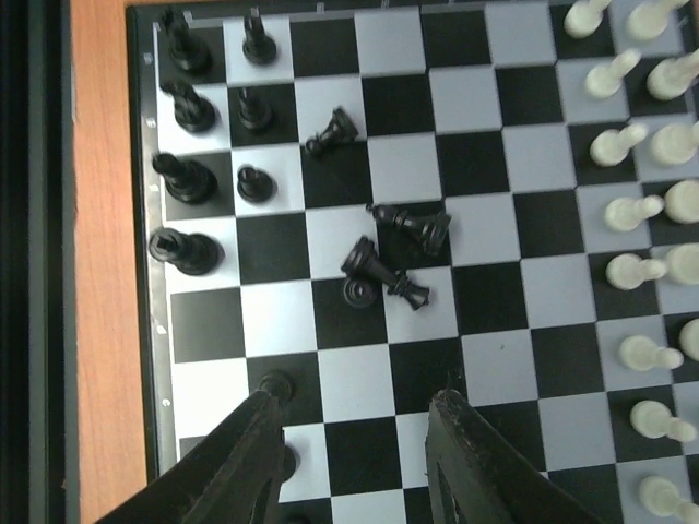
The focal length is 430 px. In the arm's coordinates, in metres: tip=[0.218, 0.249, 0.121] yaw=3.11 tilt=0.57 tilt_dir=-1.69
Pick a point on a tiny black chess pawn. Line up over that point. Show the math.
Tiny black chess pawn: at (363, 261)
Where the gripper would land: (343, 364)
Gap right in the picture ≈ 0.008 m
Gap up in the picture ≈ 0.043 m
Picture right, in the arm's axes = (cos(yaw), sin(yaw)) = (cos(3.11), sin(3.11)) = (-1.000, 0.032)
Picture up, in the arm's axes = (-sin(yaw), cos(yaw)) = (-0.032, -1.000)
Move = gap right × picture right + gap up × picture up = 0.008 × (-1.000, 0.032) + 0.043 × (-0.032, -1.000) = (-0.009, -0.043) m
New position = tip + move = (0.218, 0.249) + (-0.009, -0.043) = (0.209, 0.206) m
Length of the move = √((-0.009)² + (-0.043)²) = 0.044 m
Lined up already (within 0.02 m)? 0.044 ≥ 0.02, so no
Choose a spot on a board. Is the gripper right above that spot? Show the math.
Board: at (476, 119)
Where the gripper would land: (343, 364)
Gap right in the picture ≈ 0.061 m
Gap up in the picture ≈ 0.114 m
Picture right, in the arm's axes = (cos(yaw), sin(yaw)) = (cos(3.11), sin(3.11)) = (-1.000, 0.032)
Picture up, in the arm's axes = (-sin(yaw), cos(yaw)) = (-0.032, -1.000)
Move = gap right × picture right + gap up × picture up = 0.061 × (-1.000, 0.032) + 0.114 × (-0.032, -1.000) = (-0.065, -0.112) m
New position = tip + move = (0.218, 0.249) + (-0.065, -0.112) = (0.153, 0.137) m
Length of the move = √((-0.065)² + (-0.112)²) = 0.129 m
Lined up (within 0.02 m)? 0.129 ≥ 0.02, so no
